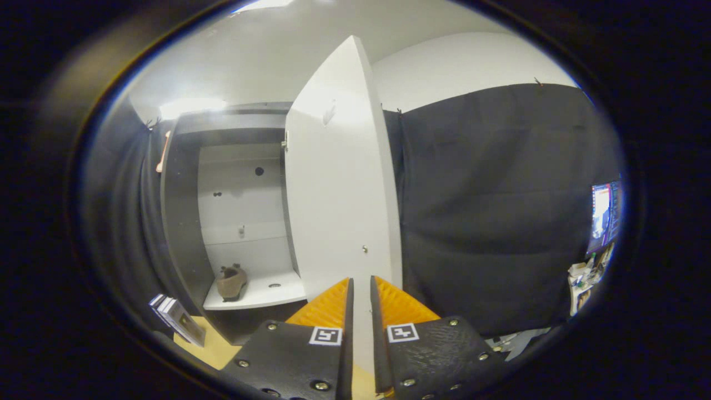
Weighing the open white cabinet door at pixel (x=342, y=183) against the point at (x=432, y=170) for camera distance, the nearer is the open white cabinet door at pixel (x=342, y=183).
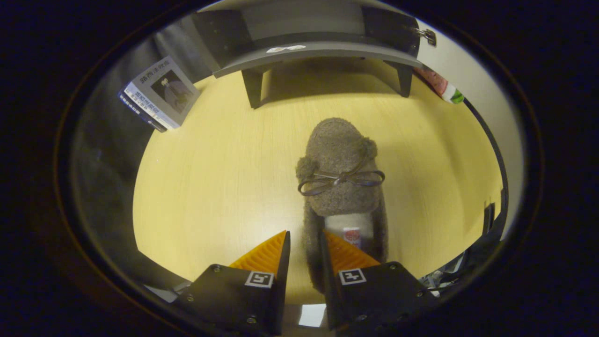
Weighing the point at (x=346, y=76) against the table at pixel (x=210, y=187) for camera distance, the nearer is the table at pixel (x=210, y=187).
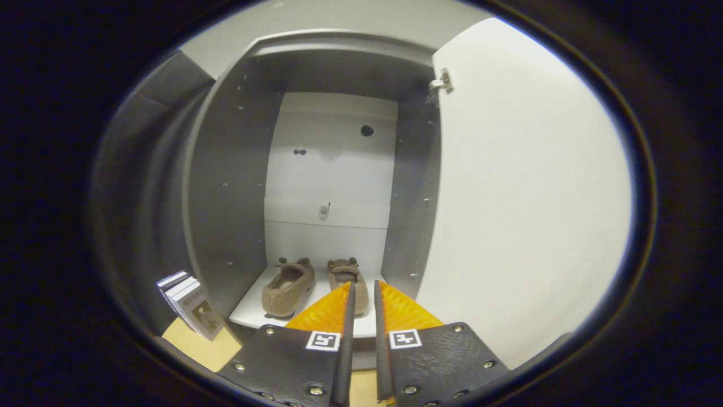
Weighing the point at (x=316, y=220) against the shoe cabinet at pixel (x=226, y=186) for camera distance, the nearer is the shoe cabinet at pixel (x=226, y=186).
